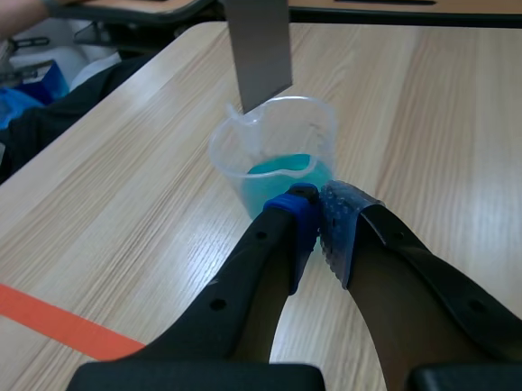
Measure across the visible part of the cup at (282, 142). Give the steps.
Physical size ≈ 8.9 cm
Edge pixels: (220, 171), (335, 118)
Size in pixels = √((335 - 220)² + (171 - 118)²) = 127 px
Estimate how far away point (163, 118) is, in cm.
44.3
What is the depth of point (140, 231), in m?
0.32
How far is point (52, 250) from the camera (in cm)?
31.9
